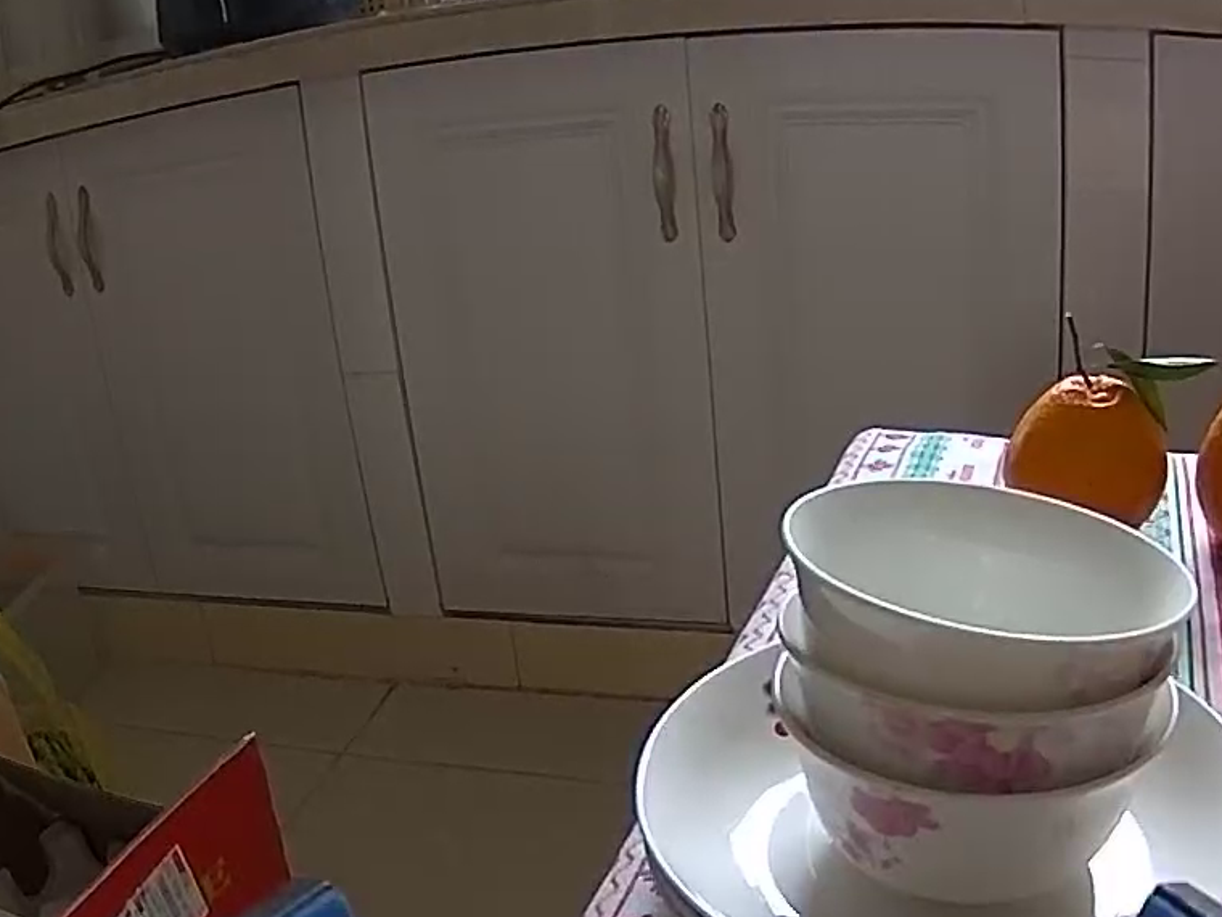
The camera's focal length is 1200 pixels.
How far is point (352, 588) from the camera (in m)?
1.51
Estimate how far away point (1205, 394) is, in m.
1.16
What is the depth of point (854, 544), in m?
0.34
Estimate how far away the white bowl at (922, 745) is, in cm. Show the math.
Actual span ≈ 9.7 cm
Edge pixels: (774, 676), (1150, 753)
Apparent span = √((1150 - 774)² + (753 - 676)²) = 384 px
Distance from the camera = focal length · actual span / apparent span = 1200 · 9.7 / 384 = 30.3 cm
